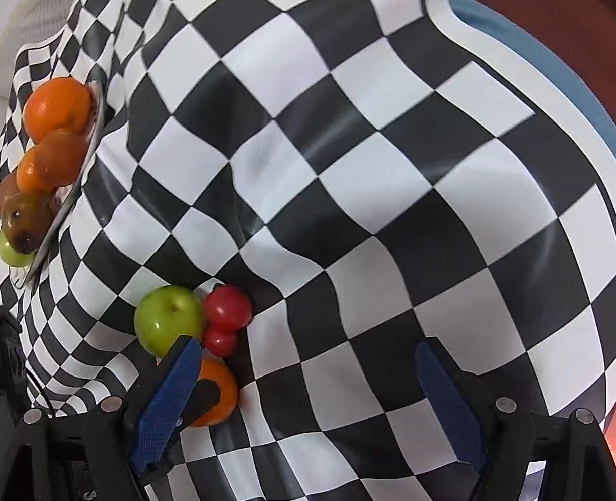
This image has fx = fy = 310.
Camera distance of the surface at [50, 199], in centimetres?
26.4 cm.
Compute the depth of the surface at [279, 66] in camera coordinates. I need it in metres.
0.134 m.
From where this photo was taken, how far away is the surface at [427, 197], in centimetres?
12.6 cm.
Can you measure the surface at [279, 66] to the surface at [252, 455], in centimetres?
24.9 cm.
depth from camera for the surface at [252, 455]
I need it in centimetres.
18.9 cm.
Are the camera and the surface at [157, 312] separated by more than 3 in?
Yes.
